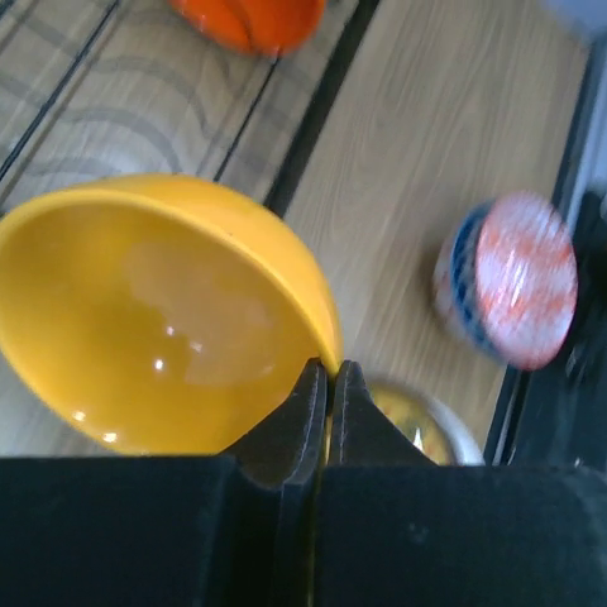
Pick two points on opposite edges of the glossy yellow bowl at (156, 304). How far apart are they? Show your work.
True size: about 9.4 cm
Edge pixels: (30, 389), (279, 219)
Size in pixels = sqrt((279 - 30)^2 + (389 - 219)^2) = 301 px
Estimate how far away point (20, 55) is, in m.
0.272
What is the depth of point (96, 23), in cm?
29.3
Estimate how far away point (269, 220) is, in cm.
14.0
